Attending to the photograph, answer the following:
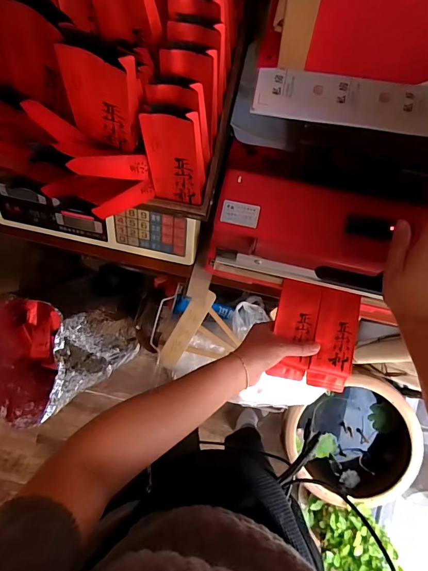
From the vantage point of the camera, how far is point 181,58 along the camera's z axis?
342mm

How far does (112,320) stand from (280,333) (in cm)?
65.3

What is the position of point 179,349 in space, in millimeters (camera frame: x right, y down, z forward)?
(-66, 122, 691)

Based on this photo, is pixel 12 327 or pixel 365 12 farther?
pixel 12 327

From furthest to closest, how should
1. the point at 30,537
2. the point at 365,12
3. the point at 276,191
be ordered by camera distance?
the point at 276,191
the point at 365,12
the point at 30,537

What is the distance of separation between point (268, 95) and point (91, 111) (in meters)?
0.213

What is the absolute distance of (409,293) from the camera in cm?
38.8

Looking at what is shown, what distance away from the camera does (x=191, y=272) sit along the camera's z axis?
22.62 inches

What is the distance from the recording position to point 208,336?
28.20 inches

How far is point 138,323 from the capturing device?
1.050 metres

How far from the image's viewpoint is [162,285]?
1034 mm

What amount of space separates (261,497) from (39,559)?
0.275 m

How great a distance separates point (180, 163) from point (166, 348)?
0.408m

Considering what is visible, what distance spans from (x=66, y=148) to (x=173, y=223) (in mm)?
187

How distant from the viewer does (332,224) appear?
479mm

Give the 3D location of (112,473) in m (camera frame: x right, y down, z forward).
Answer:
(-0.098, 0.181, 0.348)

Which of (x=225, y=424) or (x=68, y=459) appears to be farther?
(x=225, y=424)

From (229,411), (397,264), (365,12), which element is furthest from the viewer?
(229,411)

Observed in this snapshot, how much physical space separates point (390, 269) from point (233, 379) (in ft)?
0.723

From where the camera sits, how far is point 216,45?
0.339 m

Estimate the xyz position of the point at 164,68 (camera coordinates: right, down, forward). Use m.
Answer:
(-0.048, -0.209, 0.349)

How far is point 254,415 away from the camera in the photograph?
1175mm

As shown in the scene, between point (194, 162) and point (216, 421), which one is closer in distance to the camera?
point (194, 162)
